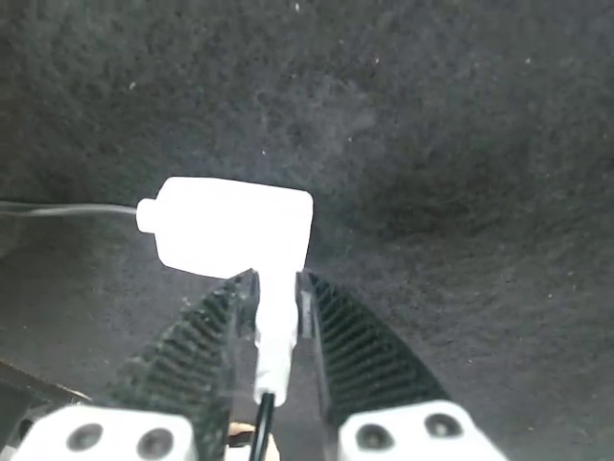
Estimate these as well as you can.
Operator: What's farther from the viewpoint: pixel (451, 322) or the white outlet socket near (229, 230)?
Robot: Pixel (451, 322).
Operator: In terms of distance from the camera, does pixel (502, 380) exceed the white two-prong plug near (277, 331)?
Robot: Yes.
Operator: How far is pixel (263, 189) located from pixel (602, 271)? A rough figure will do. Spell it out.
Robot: One hundred fourteen millimetres.
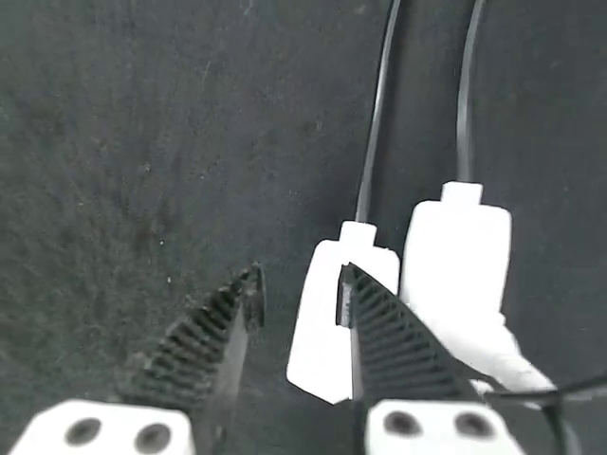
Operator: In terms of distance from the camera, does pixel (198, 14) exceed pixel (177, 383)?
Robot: Yes.
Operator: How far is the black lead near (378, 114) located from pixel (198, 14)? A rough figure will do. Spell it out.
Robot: Sixty-six millimetres.
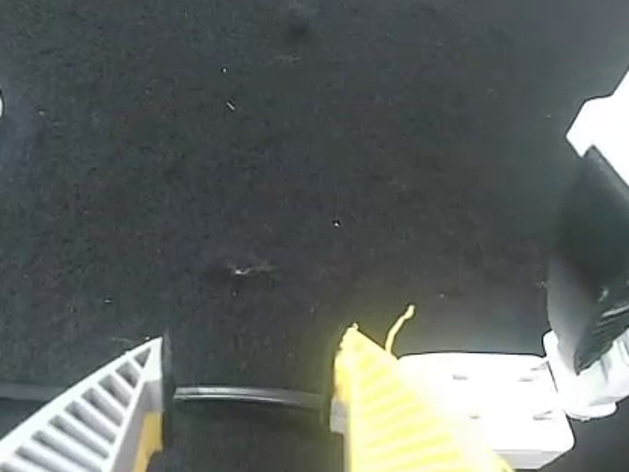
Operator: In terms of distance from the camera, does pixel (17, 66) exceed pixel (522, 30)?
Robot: No.
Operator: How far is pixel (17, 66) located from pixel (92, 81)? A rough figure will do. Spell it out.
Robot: Twenty-nine millimetres.
